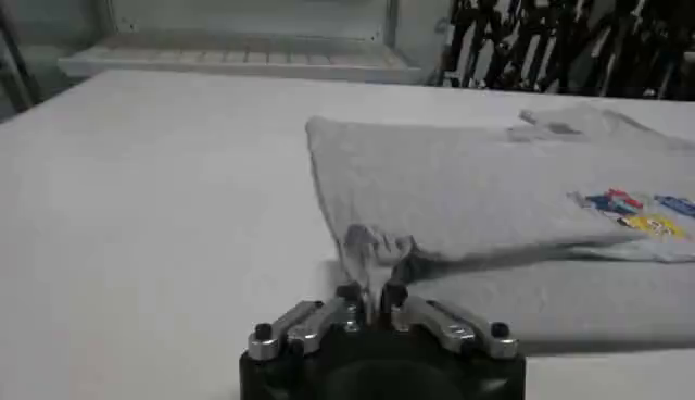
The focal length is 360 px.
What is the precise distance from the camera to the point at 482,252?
0.880 feet

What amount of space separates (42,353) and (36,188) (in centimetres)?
18.6

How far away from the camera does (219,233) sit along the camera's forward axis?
0.280 m

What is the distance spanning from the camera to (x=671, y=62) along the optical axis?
1.294 m

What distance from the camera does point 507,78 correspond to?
1.214 meters

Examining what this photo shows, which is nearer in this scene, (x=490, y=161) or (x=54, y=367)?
(x=54, y=367)

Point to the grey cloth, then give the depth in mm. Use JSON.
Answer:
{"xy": [489, 195], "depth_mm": 355}

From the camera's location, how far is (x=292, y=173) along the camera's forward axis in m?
0.368

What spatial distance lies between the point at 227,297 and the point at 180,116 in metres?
0.321

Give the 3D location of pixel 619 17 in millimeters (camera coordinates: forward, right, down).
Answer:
(1223, 931, -641)

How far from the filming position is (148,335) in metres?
0.201

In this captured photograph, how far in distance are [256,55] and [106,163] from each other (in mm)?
776

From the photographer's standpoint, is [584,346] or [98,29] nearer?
[584,346]

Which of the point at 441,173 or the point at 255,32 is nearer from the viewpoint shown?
the point at 441,173

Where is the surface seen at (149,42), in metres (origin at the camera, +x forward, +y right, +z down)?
(1.037, -0.582, -0.471)

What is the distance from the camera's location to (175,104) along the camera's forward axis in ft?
1.622

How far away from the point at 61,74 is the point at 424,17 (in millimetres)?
1106

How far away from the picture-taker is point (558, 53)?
1.318 m
